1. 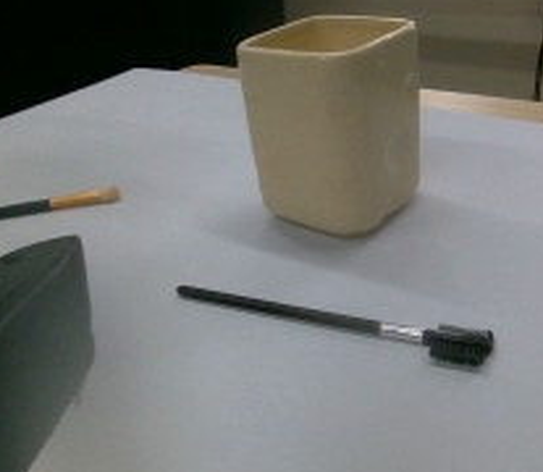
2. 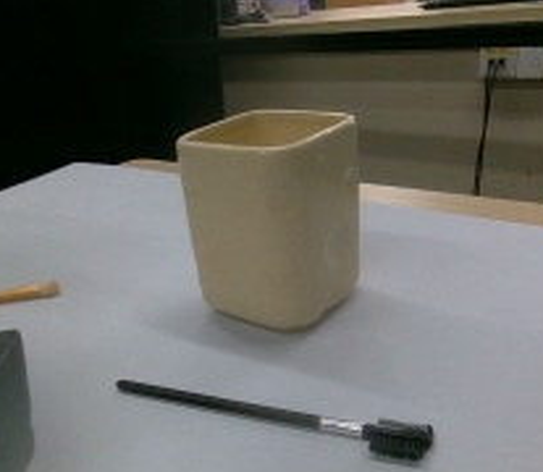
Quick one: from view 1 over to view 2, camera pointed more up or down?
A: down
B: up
B
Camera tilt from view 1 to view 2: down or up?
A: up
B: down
A
